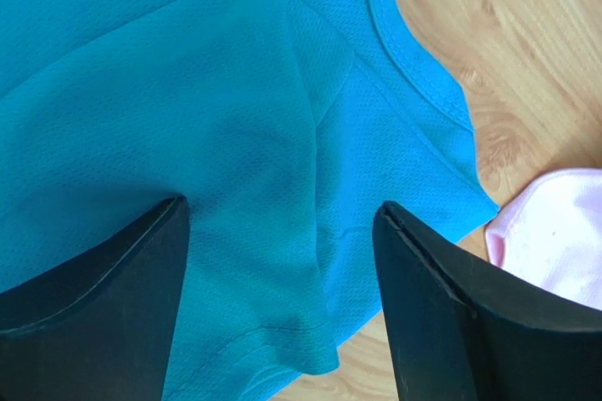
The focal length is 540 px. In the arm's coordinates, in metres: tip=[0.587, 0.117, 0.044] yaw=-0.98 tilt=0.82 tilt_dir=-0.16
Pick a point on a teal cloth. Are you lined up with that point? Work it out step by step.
Teal cloth: pixel (82, 33)
Spot straight below the gripper: (252, 193)
Error right in the picture ≈ -0.043 m
Error up in the picture ≈ 0.049 m
Picture right, in the arm's axes = (cos(yaw), sin(yaw)) = (cos(-0.98), sin(-0.98)) = (0.557, -0.830)
Picture up, in the arm's axes = (-sin(yaw), cos(yaw)) = (0.830, 0.557)
Move = error right × picture right + error up × picture up = -0.043 × (0.557, -0.830) + 0.049 × (0.830, 0.557) = (0.017, 0.063) m
Goal = tip + move = (0.587, 0.117) + (0.017, 0.063) = (0.604, 0.180) m
Length of the move = √(0.017² + 0.063²) = 0.065 m
Lined up (within 0.02 m)? 0.065 ≥ 0.02, so no
